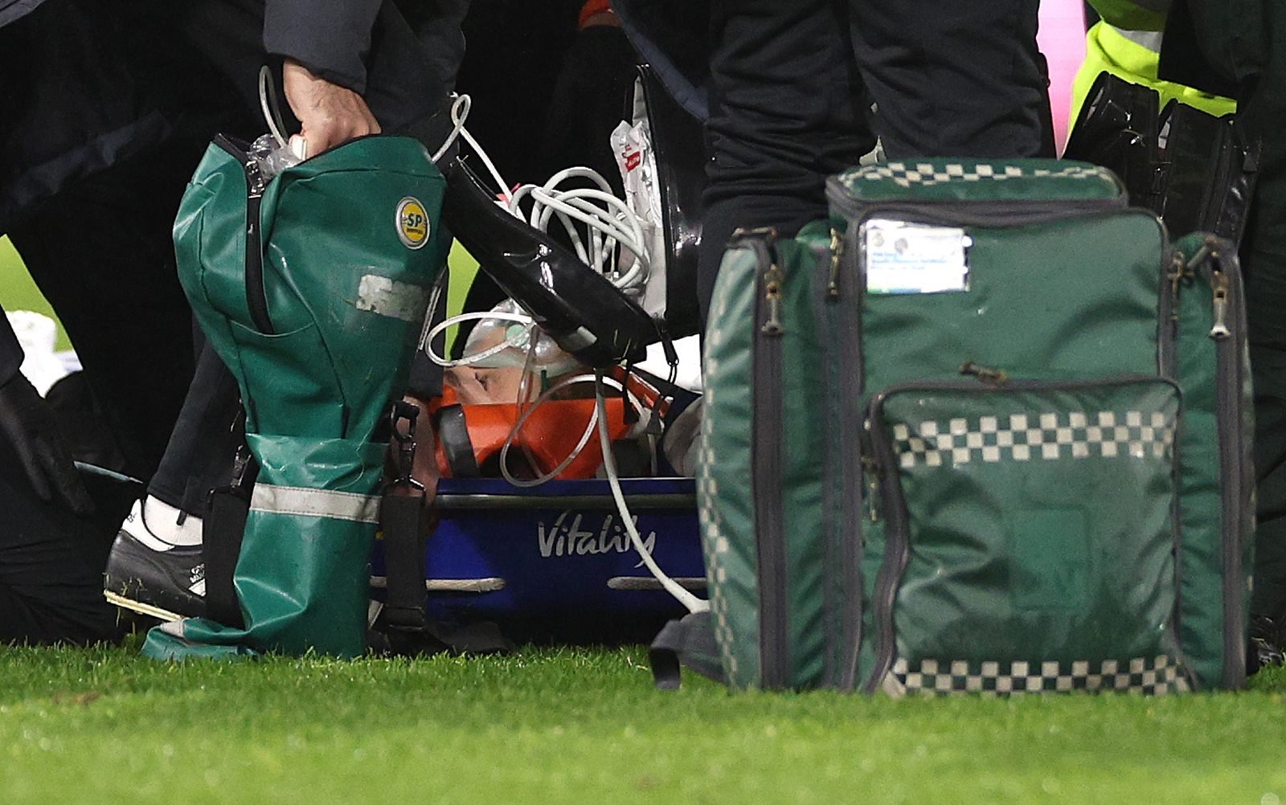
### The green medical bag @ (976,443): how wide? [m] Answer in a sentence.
Measured across, the green medical bag @ (976,443) comes to 0.44 m.

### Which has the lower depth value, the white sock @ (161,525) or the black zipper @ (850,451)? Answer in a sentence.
Depth-wise, of the white sock @ (161,525) and the black zipper @ (850,451), the nearer is the black zipper.

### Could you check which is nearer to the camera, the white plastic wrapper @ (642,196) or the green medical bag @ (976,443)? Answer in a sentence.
Of the white plastic wrapper @ (642,196) and the green medical bag @ (976,443), the lower depth value goes to the green medical bag.

